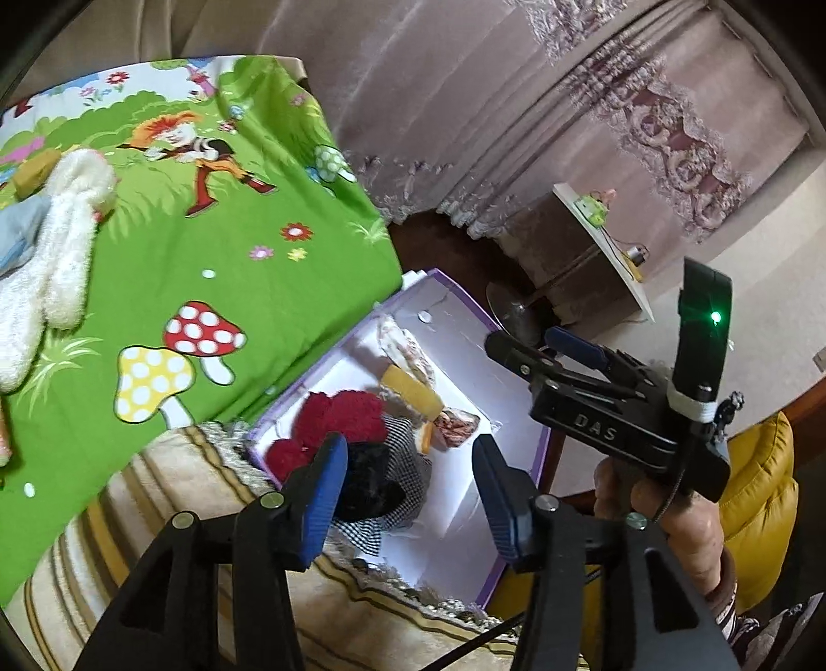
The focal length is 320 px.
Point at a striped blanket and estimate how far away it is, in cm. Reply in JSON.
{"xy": [190, 469], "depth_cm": 13.0}
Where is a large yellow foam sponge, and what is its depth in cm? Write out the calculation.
Position in the image: (423, 399)
Edges: (386, 371), (439, 413)
Apparent span = sqrt((439 - 386)**2 + (413 - 371)**2) = 68 px
Actual span ~ 7.1 cm
Distance = focal length * actual span / apparent span = 320 * 7.1 / 68 = 33.4 cm
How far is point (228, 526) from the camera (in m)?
0.07
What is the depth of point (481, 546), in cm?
28.5
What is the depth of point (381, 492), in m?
0.23
